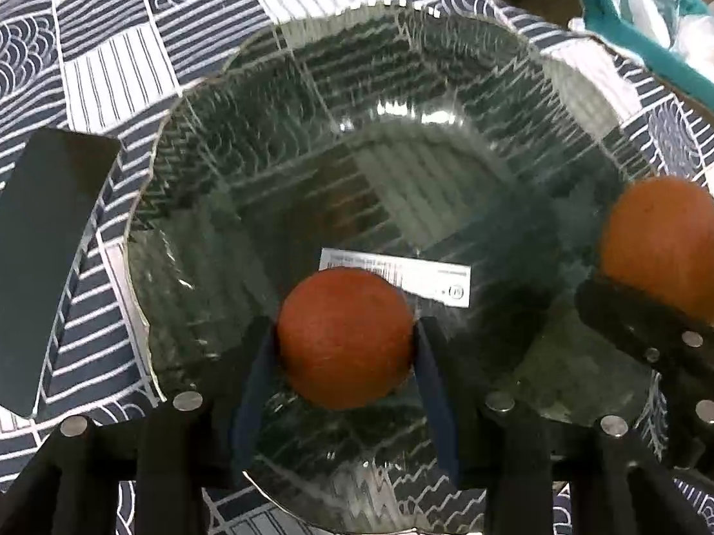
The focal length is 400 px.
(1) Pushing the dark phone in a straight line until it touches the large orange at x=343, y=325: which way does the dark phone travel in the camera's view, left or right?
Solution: right
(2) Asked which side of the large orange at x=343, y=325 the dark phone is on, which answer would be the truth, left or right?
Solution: left
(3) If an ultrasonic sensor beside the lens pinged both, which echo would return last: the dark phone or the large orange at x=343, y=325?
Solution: the dark phone
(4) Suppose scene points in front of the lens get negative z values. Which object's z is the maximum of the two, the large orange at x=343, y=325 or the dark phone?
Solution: the large orange
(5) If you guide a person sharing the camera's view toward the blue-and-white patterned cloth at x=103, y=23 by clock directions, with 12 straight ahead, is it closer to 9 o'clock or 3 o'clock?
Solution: 9 o'clock
